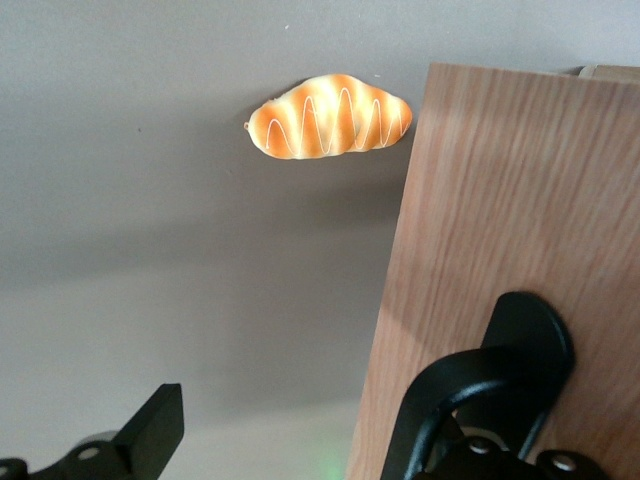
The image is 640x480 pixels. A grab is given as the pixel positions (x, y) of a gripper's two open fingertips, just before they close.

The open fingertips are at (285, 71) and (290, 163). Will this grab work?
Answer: Yes

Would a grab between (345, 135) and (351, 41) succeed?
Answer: No

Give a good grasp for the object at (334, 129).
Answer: [[328, 58], [333, 162]]

